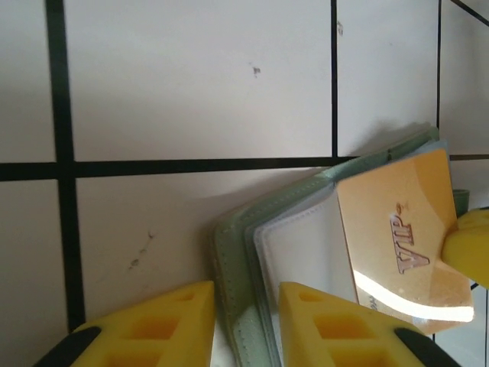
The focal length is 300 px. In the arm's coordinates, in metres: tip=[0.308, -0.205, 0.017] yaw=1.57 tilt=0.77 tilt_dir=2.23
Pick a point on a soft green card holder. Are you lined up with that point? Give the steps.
Soft green card holder: at (234, 258)
Spot straight below the gripper: (243, 293)
Offset right in the image: about -0.003 m
Offset up in the image: about 0.012 m
Image right, in the arm's axes = (cos(yaw), sin(yaw)) = (cos(1.57), sin(1.57)) = (0.001, 1.000)
Image up, in the arm's axes = (-sin(yaw), cos(yaw)) = (-1.000, 0.001)
Move = offset right * image right + offset up * image up = -0.003 * (0.001, 1.000) + 0.012 * (-1.000, 0.001) = (-0.012, -0.003) m
Goal = tip + move = (0.308, -0.205) + (-0.012, -0.003) = (0.296, -0.208) m
Distance to move = sqrt((-0.012)^2 + (-0.003)^2) = 0.012 m
Lined up (within 0.02 m)? 0.012 < 0.02, so yes
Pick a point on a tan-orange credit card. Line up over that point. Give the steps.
Tan-orange credit card: at (398, 208)
Spot straight below the gripper: (243, 293)
Offset right in the image: about 0.075 m
Offset up in the image: about 0.024 m
Image right, in the arm's axes = (cos(yaw), sin(yaw)) = (cos(1.57), sin(1.57)) = (0.001, 1.000)
Image up, in the arm's axes = (-sin(yaw), cos(yaw)) = (-1.000, 0.001)
Move = offset right * image right + offset up * image up = 0.075 * (0.001, 1.000) + 0.024 * (-1.000, 0.001) = (-0.024, 0.075) m
Goal = tip + move = (0.308, -0.205) + (-0.024, 0.075) = (0.284, -0.130) m
Distance to move = sqrt((-0.024)^2 + 0.075^2) = 0.079 m
Lined up before the move (within 0.02 m)? 0.079 >= 0.02, so no
